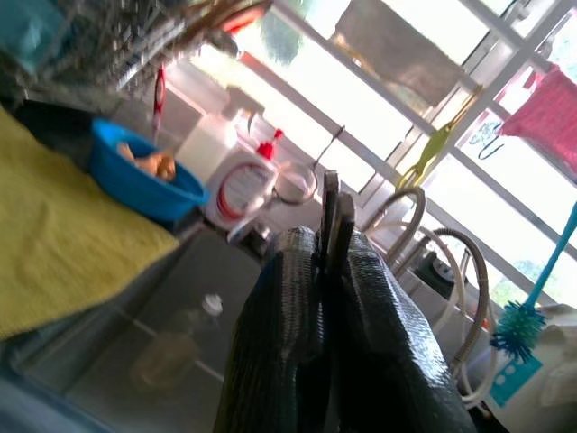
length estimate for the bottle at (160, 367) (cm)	17
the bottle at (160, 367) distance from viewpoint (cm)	52
